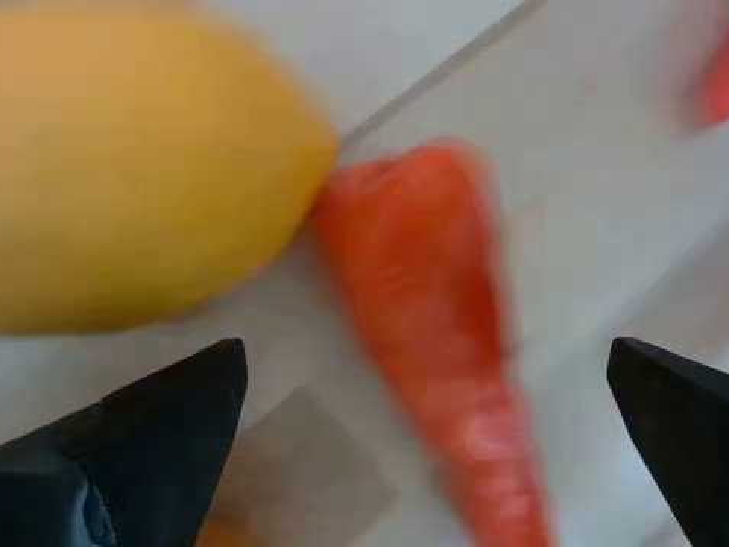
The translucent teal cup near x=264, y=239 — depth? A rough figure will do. I don't see a translucent teal cup.
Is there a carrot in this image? yes
